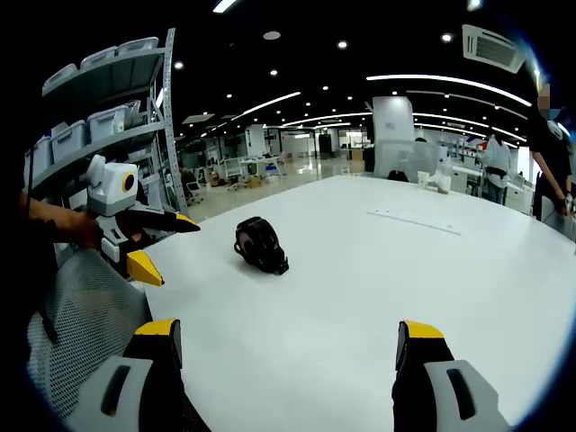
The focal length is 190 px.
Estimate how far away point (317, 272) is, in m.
0.310
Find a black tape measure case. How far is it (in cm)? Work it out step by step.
Position in the image: (256, 245)
Edges: (245, 220), (268, 272)
Span in the image = √((268 − 245)² + (272 − 220)²) = 57 px
Physical span ≈ 9.8 cm
Distance = focal length × physical span / span in the image = 190 × 9.8 / 57 = 32.7 cm
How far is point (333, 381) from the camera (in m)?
0.140
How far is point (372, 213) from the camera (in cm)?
52.2
